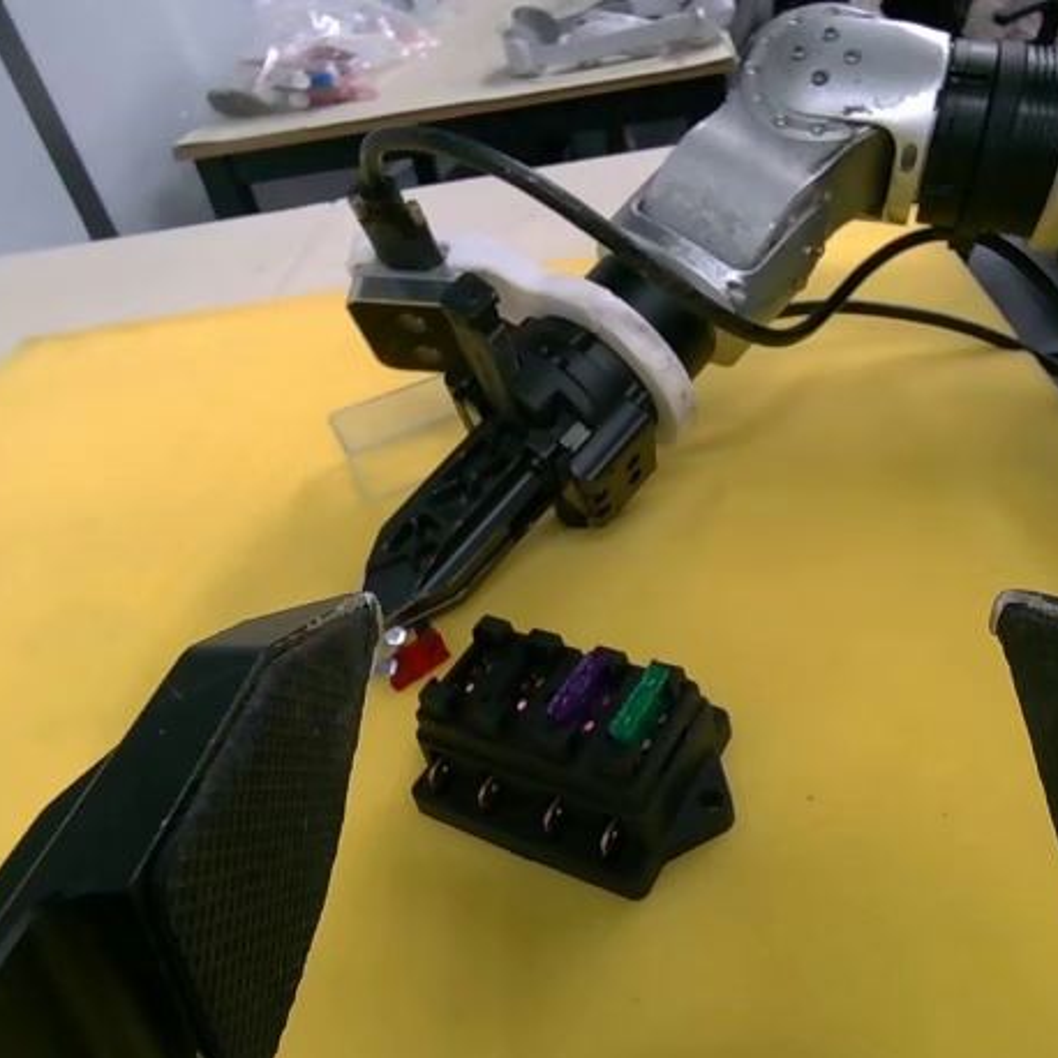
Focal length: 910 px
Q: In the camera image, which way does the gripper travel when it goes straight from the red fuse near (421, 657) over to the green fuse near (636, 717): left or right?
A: right
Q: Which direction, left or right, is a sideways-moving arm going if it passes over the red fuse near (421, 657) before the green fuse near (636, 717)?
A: right
